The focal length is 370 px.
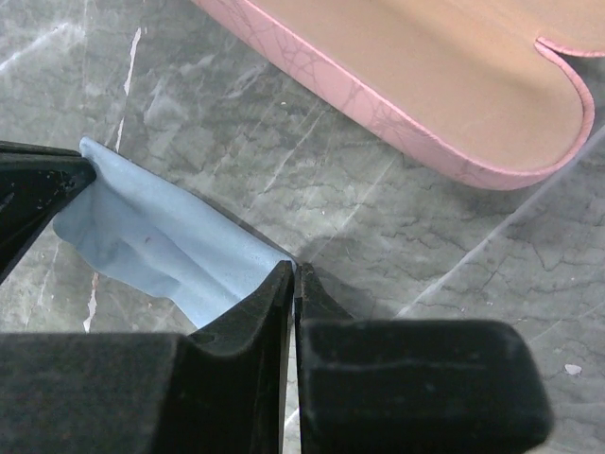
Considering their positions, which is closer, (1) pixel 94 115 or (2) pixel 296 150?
(2) pixel 296 150

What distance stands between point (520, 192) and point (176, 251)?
5.68 inches

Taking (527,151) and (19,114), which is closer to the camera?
(527,151)

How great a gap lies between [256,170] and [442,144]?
93mm

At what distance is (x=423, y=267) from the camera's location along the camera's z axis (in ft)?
0.445

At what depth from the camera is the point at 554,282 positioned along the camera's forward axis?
4.73 inches

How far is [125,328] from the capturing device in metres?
0.199

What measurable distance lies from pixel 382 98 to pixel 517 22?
61 mm

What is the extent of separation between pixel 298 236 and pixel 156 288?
0.272 ft

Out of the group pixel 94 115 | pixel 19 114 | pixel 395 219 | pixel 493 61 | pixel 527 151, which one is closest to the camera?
pixel 527 151

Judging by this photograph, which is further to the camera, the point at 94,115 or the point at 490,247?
the point at 94,115

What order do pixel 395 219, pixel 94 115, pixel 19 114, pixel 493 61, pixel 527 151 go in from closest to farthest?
1. pixel 527 151
2. pixel 493 61
3. pixel 395 219
4. pixel 94 115
5. pixel 19 114

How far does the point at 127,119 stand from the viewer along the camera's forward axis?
0.179 m

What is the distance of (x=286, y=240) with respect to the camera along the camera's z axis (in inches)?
6.10

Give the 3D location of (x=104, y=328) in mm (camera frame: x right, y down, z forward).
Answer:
(-114, 58, 205)

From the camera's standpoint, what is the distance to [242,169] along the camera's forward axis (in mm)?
159

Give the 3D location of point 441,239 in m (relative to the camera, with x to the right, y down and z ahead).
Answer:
(0.047, 0.005, 0.132)

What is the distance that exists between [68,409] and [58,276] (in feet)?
0.734

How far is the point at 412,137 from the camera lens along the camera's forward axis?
8.3 centimetres

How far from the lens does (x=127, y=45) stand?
0.569ft

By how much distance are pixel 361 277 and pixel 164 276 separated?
99mm

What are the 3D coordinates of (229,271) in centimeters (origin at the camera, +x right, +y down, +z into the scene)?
(-3.5, 2.1, 16.4)

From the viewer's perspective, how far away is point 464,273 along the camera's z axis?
13.0cm
